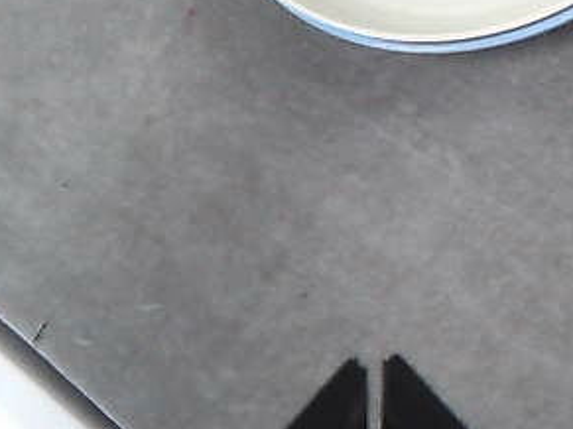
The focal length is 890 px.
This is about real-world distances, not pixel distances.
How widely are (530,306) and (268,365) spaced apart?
96mm

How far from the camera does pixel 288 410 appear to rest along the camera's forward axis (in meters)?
0.31

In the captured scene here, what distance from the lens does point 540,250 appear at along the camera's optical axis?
28.4cm

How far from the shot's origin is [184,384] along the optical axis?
0.33 m

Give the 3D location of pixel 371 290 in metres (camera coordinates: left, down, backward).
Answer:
(-0.029, 0.026, -0.308)

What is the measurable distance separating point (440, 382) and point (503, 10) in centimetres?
12.5

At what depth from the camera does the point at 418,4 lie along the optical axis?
307 millimetres

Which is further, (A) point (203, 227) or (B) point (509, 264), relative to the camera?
(A) point (203, 227)

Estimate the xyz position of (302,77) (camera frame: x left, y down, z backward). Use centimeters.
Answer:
(-0.6, -5.2, -33.5)

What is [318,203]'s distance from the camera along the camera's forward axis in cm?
32.3

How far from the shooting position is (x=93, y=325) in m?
0.36

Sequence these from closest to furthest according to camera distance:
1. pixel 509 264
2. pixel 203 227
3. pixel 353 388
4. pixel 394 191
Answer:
pixel 353 388, pixel 509 264, pixel 394 191, pixel 203 227

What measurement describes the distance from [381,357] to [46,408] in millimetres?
137

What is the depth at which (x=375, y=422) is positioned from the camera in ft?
0.98

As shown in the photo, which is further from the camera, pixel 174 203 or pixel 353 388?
pixel 174 203

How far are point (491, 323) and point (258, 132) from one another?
4.51 inches

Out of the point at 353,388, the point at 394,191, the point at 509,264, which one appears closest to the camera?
the point at 353,388

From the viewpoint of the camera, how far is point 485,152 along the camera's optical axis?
0.978 ft

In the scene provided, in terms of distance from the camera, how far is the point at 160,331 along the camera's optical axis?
1.122 ft

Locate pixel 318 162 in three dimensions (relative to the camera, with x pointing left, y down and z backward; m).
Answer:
(-0.012, -0.019, -0.326)

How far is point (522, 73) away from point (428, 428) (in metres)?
0.22

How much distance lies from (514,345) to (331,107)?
109mm

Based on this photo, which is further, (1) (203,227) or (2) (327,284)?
(1) (203,227)
